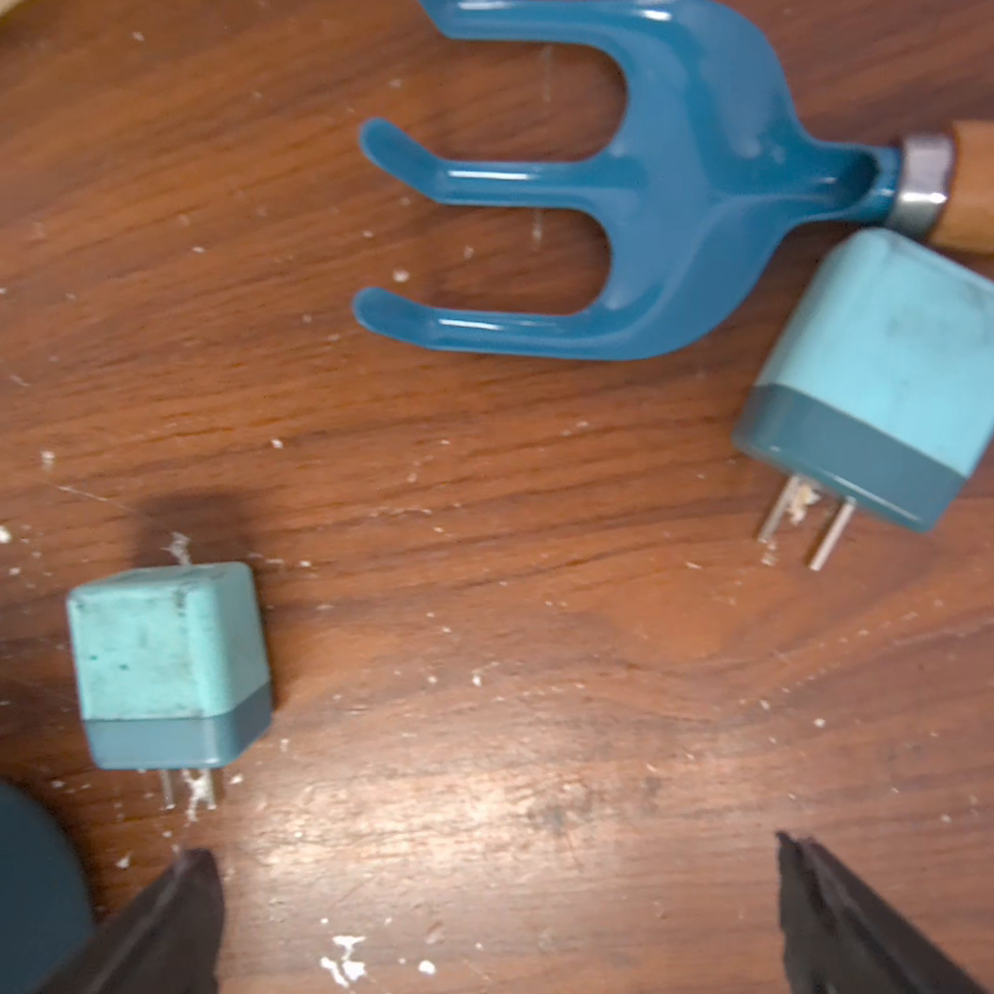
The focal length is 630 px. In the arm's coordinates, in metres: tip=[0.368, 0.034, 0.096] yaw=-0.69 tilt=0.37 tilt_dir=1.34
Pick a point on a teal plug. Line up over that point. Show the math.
Teal plug: at (905, 352)
Where the gripper would land: (533, 686)
Offset right in the image ≈ 0.072 m
Offset up in the image ≈ 0.079 m
Image right, in the arm's axes = (cos(yaw), sin(yaw)) = (cos(-0.69), sin(-0.69)) = (0.771, -0.637)
Image up, in the arm's axes = (-sin(yaw), cos(yaw)) = (0.637, 0.771)
Move = offset right × image right + offset up × image up = 0.072 × (0.771, -0.637) + 0.079 × (0.637, 0.771) = (0.106, 0.015) m
Target = tip + move = (0.368, 0.034) + (0.106, 0.015) = (0.474, 0.049) m
Distance to move = √(0.106² + 0.015²) = 0.107 m
Lined up to begin with (within 0.02 m)? 0.107 ≥ 0.02, so no
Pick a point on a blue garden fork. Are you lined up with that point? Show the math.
Blue garden fork: at (710, 172)
Where the gripper would land: (533, 686)
Offset right in the image ≈ 0.037 m
Offset up in the image ≈ 0.116 m
Image right, in the arm's axes = (cos(yaw), sin(yaw)) = (cos(-0.69), sin(-0.69)) = (0.771, -0.637)
Image up, in the arm's axes = (-sin(yaw), cos(yaw)) = (0.637, 0.771)
Move = offset right × image right + offset up × image up = 0.037 × (0.771, -0.637) + 0.116 × (0.637, 0.771) = (0.102, 0.066) m
Target = tip + move = (0.368, 0.034) + (0.102, 0.066) = (0.470, 0.100) m
Distance to move = √(0.102² + 0.066²) = 0.121 m
Lined up (within 0.02 m)? 0.121 ≥ 0.02, so no
